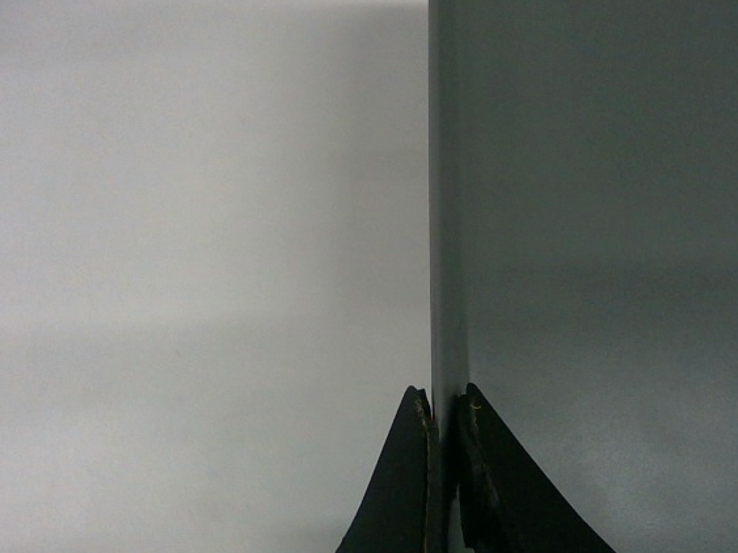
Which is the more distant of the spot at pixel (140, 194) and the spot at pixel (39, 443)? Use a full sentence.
Comparing the spot at pixel (140, 194) with the spot at pixel (39, 443), the object at greater depth is the spot at pixel (140, 194).
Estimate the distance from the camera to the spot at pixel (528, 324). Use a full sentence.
The camera depth at the spot at pixel (528, 324) is 11.0 cm.
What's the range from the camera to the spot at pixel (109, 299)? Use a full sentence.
In camera coordinates, the spot at pixel (109, 299) has a depth of 21.3 cm.
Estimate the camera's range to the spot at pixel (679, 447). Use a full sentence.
Looking through the camera, the spot at pixel (679, 447) is about 10.0 cm away.
